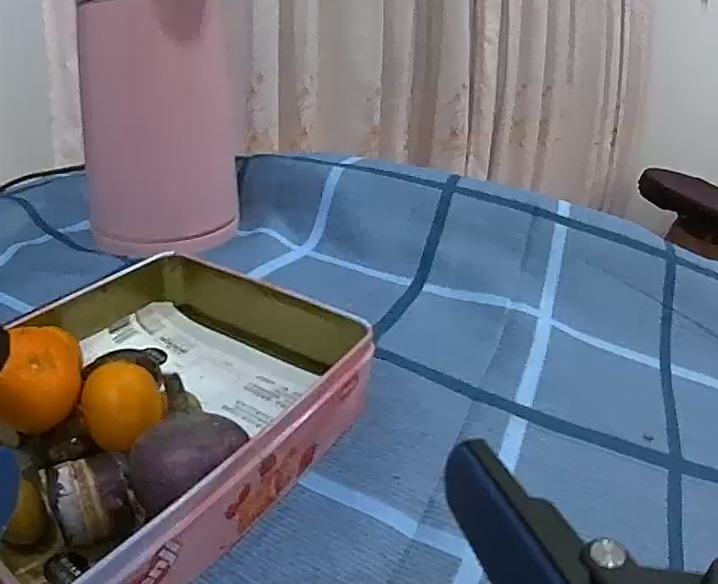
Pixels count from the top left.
real distance the spot at pixel [628, 375] to the spot at pixel [490, 299]: 0.121 m
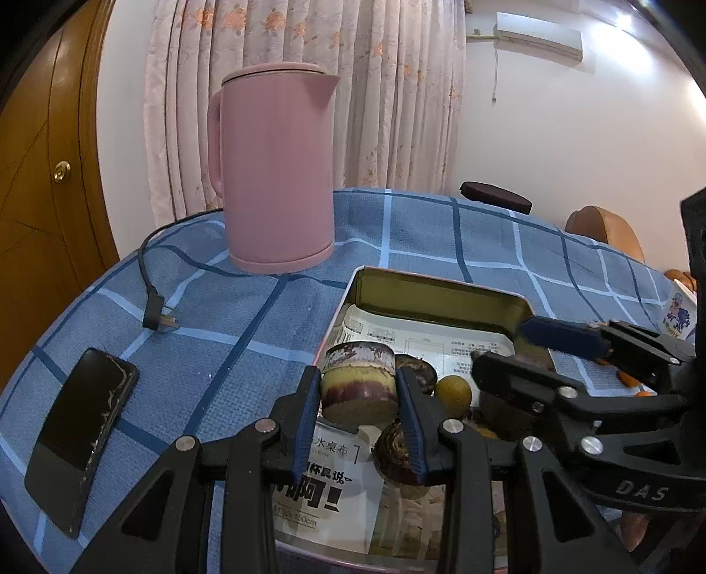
real distance the spot at pixel [203, 363] to the spot at pixel [351, 481]: 0.136 m
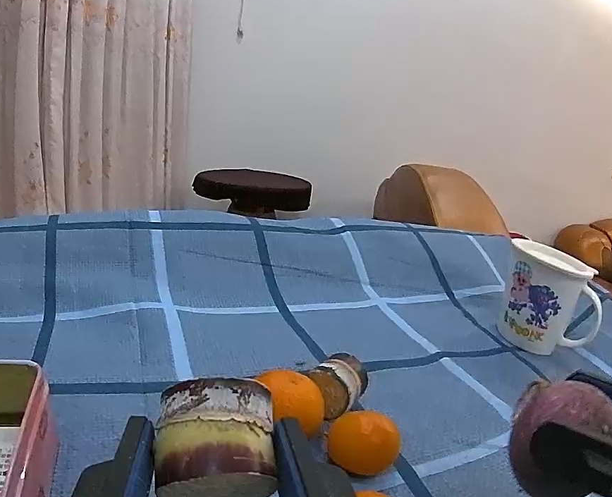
real distance the spot at pixel [548, 206] to the spot at pixel [76, 227]: 2.953 m
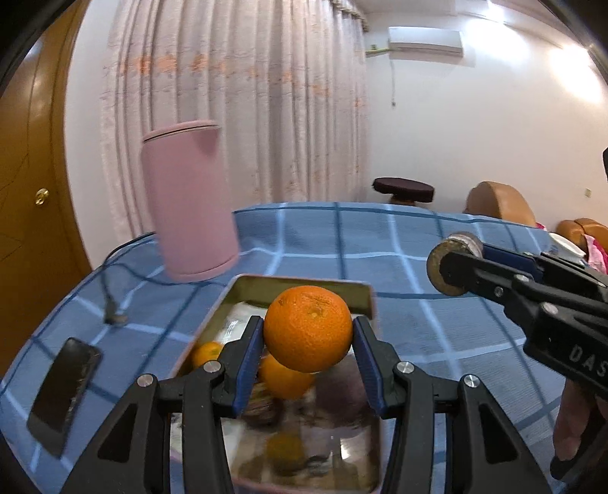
real distance the spot at pixel [247, 202] to the spot at pixel [348, 290]: 1.120 m
